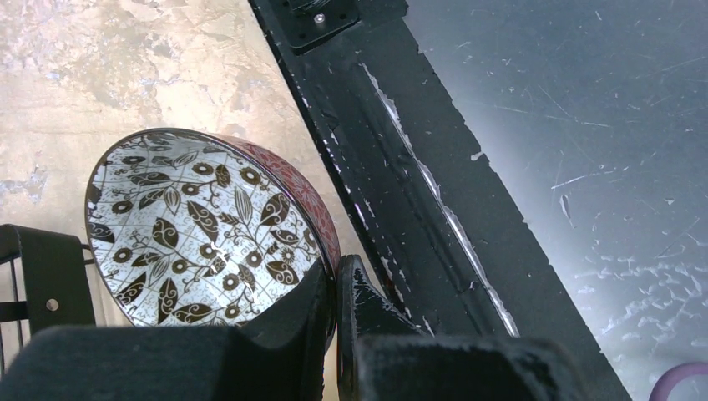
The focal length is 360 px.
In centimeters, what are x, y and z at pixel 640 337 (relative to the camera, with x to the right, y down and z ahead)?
(19.2, 9.1, 24.2)

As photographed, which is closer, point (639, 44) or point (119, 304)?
point (119, 304)

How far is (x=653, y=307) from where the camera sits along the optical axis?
0.805ft

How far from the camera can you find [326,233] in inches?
5.36

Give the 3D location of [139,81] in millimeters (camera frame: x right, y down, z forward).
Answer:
(-210, -117, 339)

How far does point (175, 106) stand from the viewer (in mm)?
328

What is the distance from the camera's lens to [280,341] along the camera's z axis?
67 millimetres

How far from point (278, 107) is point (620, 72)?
0.28 meters

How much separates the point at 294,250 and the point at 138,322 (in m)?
0.08

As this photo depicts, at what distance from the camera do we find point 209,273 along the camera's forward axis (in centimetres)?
19.3

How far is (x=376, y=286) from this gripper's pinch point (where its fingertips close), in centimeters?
13.4

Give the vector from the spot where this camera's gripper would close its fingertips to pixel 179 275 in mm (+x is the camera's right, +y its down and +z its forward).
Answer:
(-86, 12, 38)

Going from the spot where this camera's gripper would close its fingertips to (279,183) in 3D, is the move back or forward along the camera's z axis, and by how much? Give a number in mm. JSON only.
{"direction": "back", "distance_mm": 25}

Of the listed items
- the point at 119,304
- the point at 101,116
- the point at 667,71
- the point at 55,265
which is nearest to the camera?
the point at 119,304

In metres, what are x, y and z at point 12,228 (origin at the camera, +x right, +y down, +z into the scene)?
(-0.232, 0.016, 0.238)

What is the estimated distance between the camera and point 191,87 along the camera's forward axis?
1.089 ft

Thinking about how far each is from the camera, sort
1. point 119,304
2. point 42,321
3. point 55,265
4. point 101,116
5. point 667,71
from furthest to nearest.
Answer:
point 101,116 > point 667,71 > point 55,265 > point 42,321 > point 119,304

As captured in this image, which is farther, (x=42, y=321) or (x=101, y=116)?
(x=101, y=116)

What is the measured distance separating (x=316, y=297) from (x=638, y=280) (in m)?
0.26

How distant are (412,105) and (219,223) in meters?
0.18

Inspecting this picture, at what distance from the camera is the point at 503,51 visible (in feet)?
0.98

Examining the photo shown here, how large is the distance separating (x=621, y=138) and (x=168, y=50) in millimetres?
406

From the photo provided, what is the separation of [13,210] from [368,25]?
0.36m

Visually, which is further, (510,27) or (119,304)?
(510,27)

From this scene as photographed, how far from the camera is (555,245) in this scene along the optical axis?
0.858 ft

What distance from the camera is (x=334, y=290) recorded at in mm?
120

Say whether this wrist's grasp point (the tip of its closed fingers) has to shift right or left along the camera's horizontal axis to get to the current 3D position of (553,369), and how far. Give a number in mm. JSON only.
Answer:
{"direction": "right", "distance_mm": 25}
